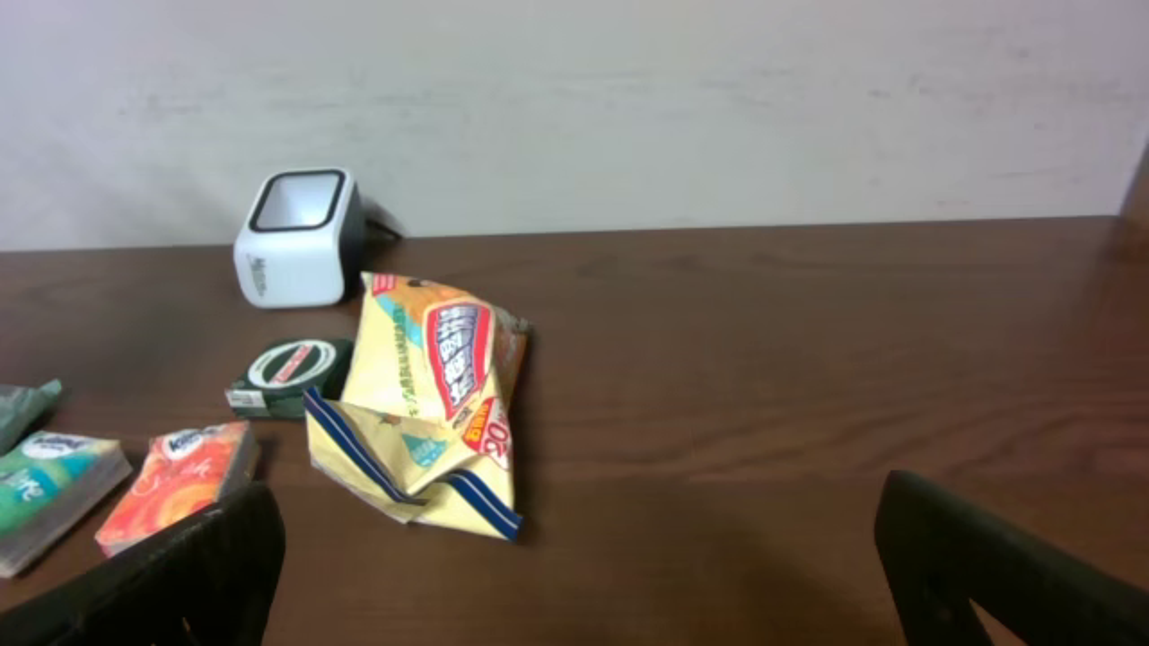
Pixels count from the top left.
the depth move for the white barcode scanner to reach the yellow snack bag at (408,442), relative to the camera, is closer
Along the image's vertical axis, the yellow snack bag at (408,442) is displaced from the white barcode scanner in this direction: down.
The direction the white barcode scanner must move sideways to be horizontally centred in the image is right.
